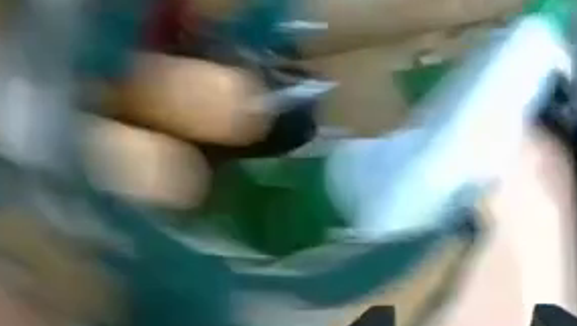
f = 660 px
> Between point (575, 136) and point (462, 280), which is nearer the lens?
point (462, 280)
> Would point (529, 237) be more than 30 inches from the camera in this shot? Reply YES or NO.
NO
> What distance separates point (575, 136) from point (474, 280)? Give it in inches. Number only.
9.8
> How far into the scene is point (537, 138), counting from the camera? Give it in inches. Number only.
21.2
> What's the straight distance from point (529, 237) over to point (537, 138)? Give it in inches. Number only.
5.2
> How far does the camera sit from point (474, 280)? Give it in inches. Number only.
15.0
